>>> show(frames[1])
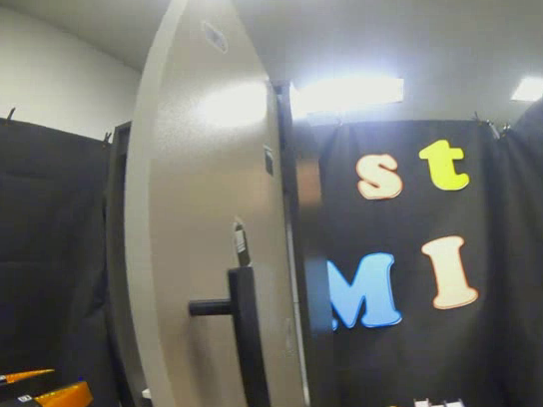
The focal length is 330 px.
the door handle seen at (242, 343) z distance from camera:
0.14 m
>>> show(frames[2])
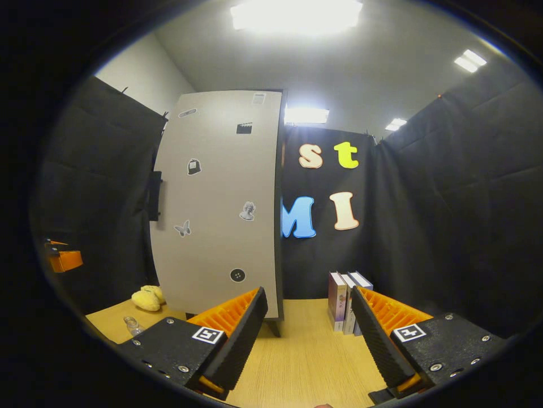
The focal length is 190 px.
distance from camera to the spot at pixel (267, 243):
0.41 m
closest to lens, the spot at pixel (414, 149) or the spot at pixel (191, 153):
the spot at pixel (191, 153)
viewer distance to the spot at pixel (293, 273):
1.02 m
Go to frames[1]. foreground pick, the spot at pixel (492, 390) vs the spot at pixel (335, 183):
the spot at pixel (492, 390)
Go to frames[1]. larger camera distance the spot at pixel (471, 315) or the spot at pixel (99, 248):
the spot at pixel (99, 248)
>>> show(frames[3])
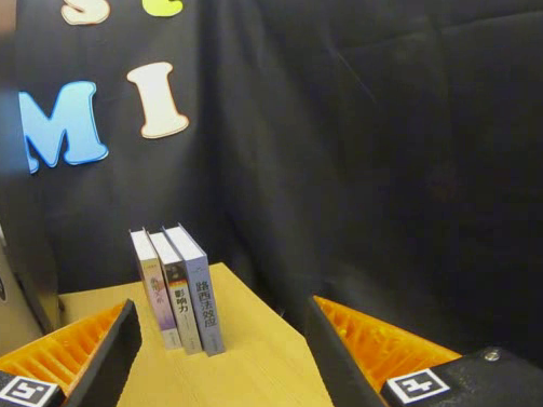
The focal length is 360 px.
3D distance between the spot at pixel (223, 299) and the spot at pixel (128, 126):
0.67 m
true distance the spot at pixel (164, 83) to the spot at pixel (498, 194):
1.02 m
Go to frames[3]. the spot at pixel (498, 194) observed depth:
0.54 m
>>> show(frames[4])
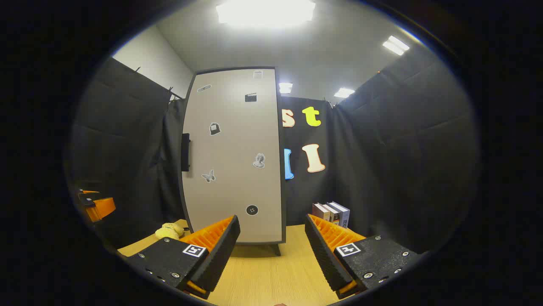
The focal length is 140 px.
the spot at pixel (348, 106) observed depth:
1.07 m
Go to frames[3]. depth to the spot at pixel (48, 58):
0.84 m
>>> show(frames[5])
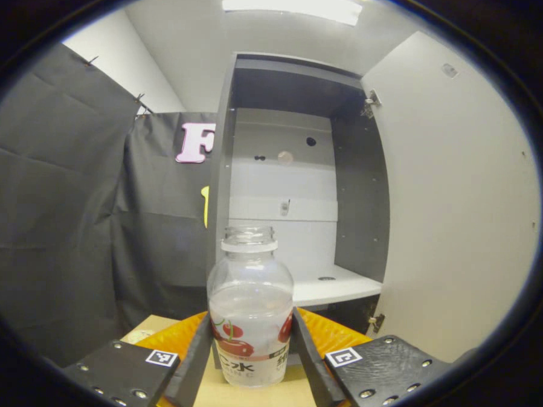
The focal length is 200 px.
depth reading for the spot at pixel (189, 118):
0.88 m
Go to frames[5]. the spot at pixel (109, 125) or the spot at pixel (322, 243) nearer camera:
the spot at pixel (322, 243)
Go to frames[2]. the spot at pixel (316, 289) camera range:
0.96 m
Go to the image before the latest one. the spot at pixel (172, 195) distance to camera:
0.97 m
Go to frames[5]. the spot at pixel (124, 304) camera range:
0.62 m
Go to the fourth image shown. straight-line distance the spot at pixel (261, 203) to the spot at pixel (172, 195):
1.07 m
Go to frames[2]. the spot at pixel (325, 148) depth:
1.30 m
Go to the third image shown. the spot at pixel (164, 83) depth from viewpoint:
1.04 m
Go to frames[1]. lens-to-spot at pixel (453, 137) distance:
1.25 m
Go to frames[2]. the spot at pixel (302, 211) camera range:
1.14 m
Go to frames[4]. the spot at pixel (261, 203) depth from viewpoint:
0.43 m
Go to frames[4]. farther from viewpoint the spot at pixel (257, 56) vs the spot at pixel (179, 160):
the spot at pixel (257, 56)
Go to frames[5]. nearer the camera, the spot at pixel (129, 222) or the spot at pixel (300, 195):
the spot at pixel (300, 195)
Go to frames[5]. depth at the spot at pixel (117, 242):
0.66 m
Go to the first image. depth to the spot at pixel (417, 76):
2.67 m
